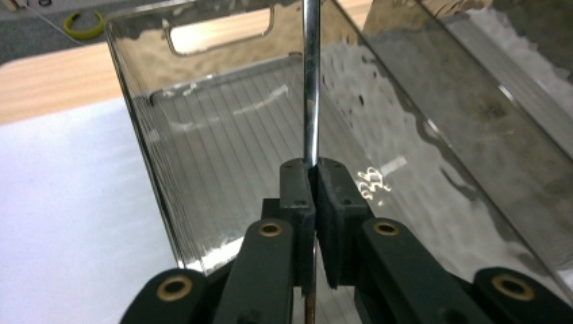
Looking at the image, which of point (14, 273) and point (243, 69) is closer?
point (14, 273)

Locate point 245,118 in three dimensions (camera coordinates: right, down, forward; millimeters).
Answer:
(-35, -37, 249)

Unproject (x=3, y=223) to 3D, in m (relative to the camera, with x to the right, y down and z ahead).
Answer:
(-0.191, 0.041, 0.196)

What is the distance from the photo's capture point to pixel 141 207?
20.9 centimetres

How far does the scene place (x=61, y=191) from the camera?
0.687 feet

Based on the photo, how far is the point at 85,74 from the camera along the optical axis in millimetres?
283

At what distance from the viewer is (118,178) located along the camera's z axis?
0.217 metres

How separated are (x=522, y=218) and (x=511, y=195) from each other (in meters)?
0.017

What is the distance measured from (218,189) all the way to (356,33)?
0.149 metres

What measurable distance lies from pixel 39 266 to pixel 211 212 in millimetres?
111

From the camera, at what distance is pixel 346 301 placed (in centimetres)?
19.0

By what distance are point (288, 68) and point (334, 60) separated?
0.054 metres

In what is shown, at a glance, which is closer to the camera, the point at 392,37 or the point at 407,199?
the point at 407,199

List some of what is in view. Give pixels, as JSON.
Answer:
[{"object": "metal chopstick", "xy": [310, 81]}]

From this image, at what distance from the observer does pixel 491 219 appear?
0.153m

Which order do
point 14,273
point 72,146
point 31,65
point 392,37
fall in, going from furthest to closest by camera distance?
point 31,65 → point 392,37 → point 72,146 → point 14,273

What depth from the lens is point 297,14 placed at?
0.246 metres

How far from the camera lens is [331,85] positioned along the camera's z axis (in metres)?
0.257
